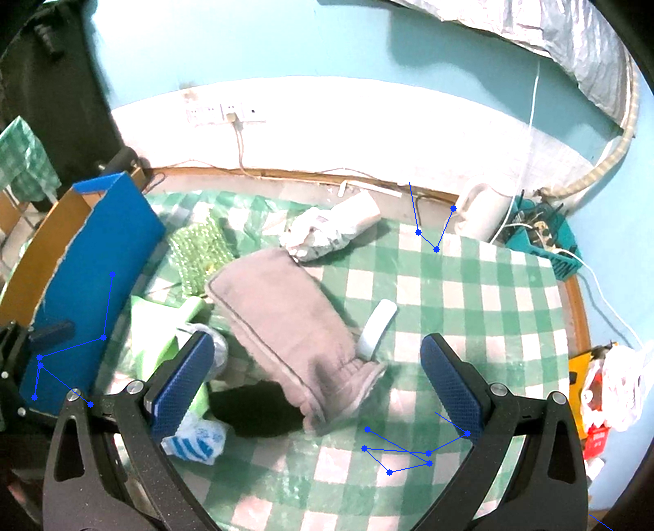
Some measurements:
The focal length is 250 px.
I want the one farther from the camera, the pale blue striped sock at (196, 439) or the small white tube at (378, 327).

small white tube

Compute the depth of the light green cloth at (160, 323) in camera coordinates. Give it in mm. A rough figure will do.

241

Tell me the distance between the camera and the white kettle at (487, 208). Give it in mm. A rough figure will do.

622

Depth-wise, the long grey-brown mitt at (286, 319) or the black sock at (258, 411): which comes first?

black sock

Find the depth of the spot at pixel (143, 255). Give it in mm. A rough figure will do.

287

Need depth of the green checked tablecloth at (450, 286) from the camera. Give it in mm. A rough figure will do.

281

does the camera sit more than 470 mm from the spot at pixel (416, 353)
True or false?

false

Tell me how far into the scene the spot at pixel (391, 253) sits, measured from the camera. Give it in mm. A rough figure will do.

303

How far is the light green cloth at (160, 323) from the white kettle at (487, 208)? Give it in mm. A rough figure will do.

822

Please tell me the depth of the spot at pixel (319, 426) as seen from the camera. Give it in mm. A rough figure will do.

163

